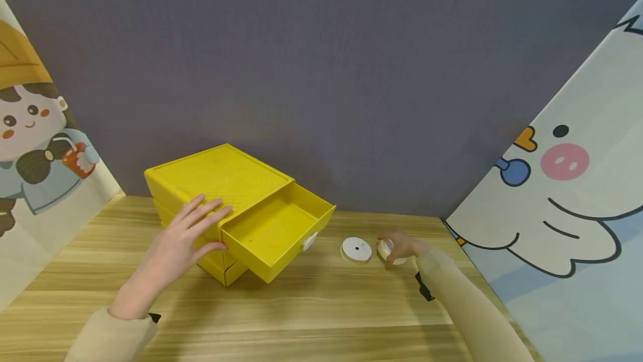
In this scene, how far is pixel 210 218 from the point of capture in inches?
13.64

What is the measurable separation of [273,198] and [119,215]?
0.414 meters

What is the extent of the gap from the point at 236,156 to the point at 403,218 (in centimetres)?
57.8

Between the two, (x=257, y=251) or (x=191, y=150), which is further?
(x=191, y=150)

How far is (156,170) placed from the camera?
16.43 inches

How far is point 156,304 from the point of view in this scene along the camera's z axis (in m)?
0.428

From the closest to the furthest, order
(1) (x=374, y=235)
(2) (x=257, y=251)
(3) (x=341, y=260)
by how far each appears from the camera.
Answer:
(2) (x=257, y=251) < (3) (x=341, y=260) < (1) (x=374, y=235)

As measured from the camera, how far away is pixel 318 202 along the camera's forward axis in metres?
0.473

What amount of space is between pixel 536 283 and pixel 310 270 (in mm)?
516

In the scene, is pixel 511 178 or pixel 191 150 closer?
pixel 191 150

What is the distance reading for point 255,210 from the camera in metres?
0.468

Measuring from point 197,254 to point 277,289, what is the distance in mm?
230

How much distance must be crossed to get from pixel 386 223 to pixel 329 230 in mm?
197

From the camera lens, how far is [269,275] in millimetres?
345

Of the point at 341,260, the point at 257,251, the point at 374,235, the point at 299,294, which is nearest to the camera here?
the point at 257,251

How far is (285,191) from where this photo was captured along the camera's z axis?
534 mm

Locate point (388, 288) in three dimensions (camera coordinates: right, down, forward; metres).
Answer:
(0.164, 0.282, 0.552)

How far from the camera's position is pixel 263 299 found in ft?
1.576

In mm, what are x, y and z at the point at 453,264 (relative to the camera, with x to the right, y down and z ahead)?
(237, 163, 414)

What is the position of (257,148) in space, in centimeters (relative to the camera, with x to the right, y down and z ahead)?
(-14.3, -8.5, 54.7)

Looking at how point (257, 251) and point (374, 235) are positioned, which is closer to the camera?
point (257, 251)

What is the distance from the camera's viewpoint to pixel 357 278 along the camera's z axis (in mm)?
563

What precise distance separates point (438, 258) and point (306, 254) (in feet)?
0.998
